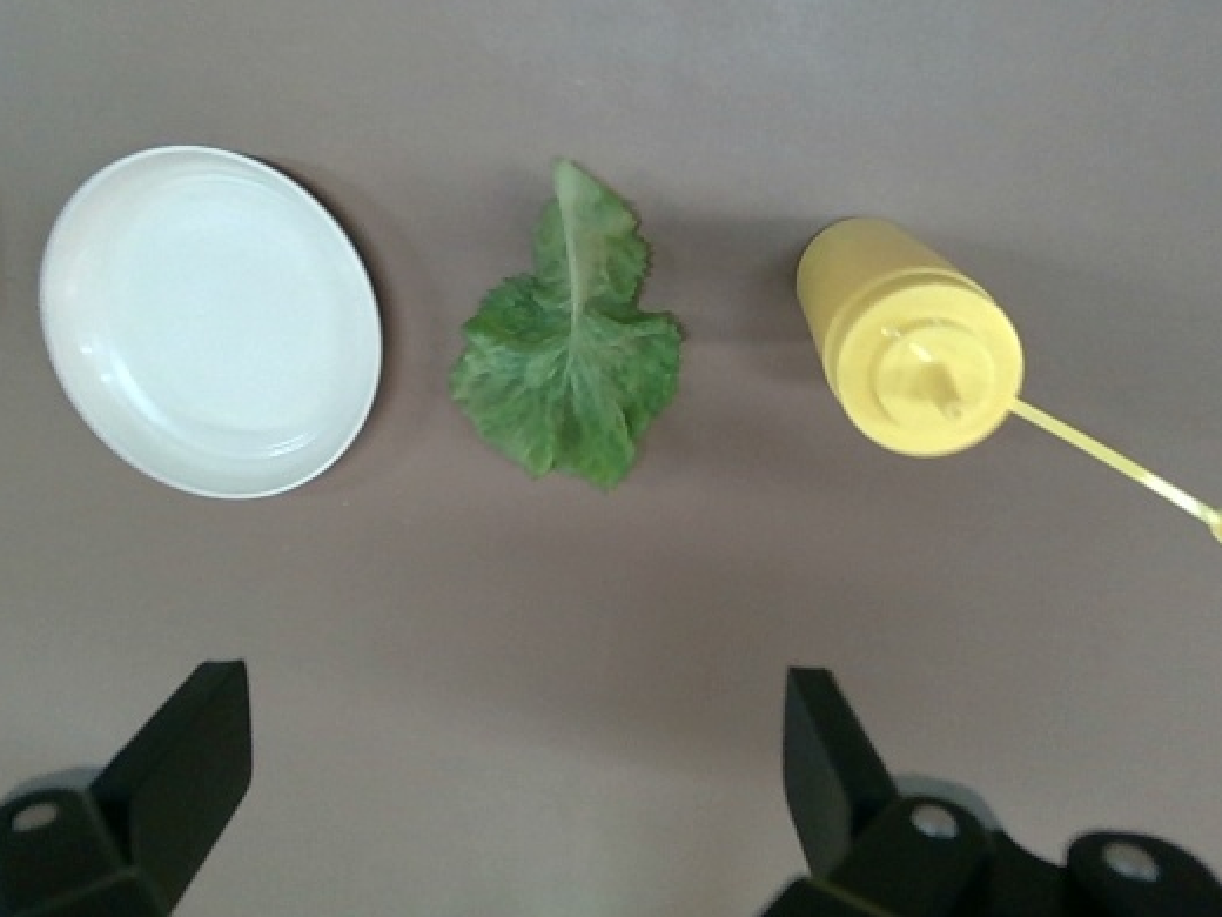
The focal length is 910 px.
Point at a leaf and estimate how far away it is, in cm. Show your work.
Position in the image: (562, 377)
Edge pixels: (512, 460), (638, 236)
Span in the image = √((638 − 512)² + (460 − 236)²) = 257 px
True span ≈ 14.1 cm
Distance from the camera = focal length × true span ÷ span in the image = 910 × 14.1 ÷ 257 = 49.9 cm
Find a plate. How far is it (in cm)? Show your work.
Position in the image: (212, 330)
Edge pixels: (210, 149), (210, 494)
Span in the image = 494 − 149 = 345 px
True span ≈ 19.6 cm
Distance from the camera = focal length × true span ÷ span in the image = 910 × 19.6 ÷ 345 = 51.7 cm
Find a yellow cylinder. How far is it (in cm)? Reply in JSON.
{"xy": [922, 356], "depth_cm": 29.9}
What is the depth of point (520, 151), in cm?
46.8
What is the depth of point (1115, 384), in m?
0.456
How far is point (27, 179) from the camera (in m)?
0.511
